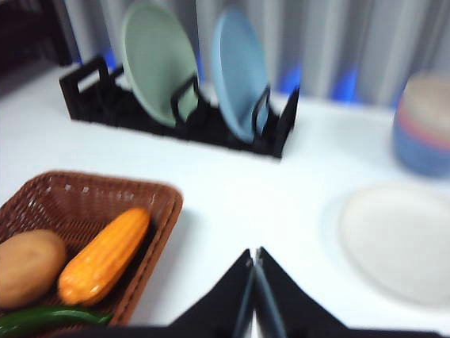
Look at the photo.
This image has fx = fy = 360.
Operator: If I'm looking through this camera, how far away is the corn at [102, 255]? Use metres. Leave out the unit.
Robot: 0.360
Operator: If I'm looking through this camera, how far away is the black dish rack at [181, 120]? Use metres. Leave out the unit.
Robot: 0.628
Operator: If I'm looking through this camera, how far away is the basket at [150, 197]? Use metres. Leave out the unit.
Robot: 0.444
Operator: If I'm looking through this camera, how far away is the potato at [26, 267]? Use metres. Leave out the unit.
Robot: 0.338
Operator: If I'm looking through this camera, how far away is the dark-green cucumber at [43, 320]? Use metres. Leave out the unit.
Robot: 0.331
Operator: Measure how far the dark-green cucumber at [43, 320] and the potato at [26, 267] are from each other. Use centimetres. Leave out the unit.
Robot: 5.1
